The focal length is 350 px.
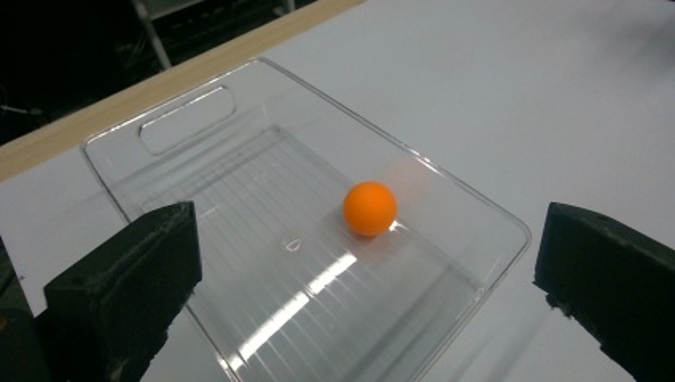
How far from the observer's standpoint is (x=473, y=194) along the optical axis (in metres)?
0.297

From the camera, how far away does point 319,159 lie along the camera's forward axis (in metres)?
0.331

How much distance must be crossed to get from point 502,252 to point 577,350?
7.6cm

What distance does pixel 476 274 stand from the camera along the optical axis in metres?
0.255

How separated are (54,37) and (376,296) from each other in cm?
139.0

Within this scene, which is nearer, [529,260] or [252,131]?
[529,260]

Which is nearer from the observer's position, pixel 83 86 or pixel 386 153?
pixel 386 153

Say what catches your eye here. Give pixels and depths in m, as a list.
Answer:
- tray (468, 201): 0.294 m
- ball (370, 209): 0.246 m

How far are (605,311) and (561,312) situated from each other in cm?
19.9

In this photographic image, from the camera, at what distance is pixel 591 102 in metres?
0.369

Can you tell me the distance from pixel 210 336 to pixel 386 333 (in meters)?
0.120

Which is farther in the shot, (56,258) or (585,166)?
(585,166)

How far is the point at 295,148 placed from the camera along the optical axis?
34.3cm

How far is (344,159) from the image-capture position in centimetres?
33.1

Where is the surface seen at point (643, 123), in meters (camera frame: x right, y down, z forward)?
(0.309, -0.069, 0.346)

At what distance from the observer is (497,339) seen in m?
0.228

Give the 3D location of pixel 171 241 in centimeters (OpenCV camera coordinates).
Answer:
(-3.5, 1.0, 7.2)

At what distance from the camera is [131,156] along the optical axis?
1.143 ft
